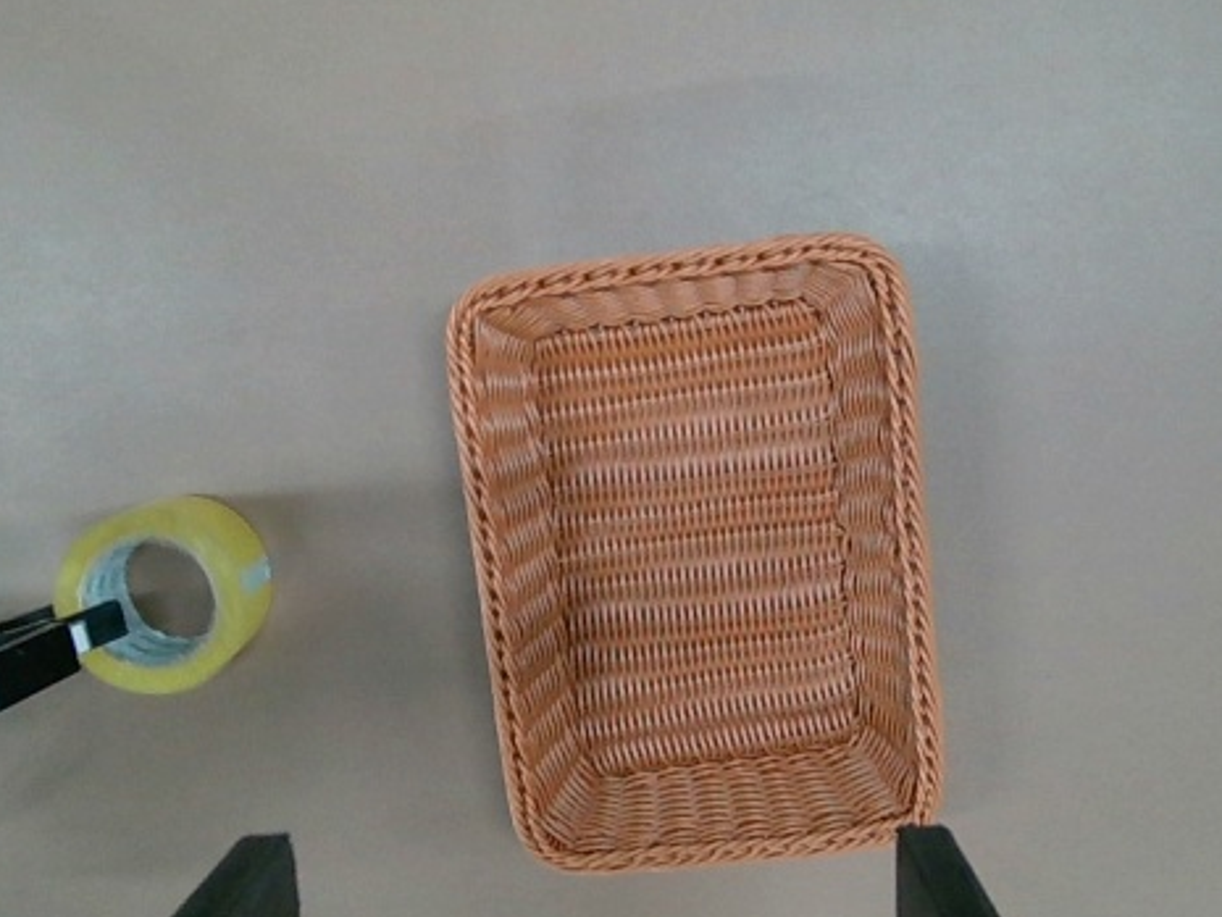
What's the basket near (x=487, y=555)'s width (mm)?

roughly 243 millimeters

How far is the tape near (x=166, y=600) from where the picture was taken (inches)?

roughly 24.7 inches

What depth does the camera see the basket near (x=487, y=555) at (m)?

roughly 0.554 meters

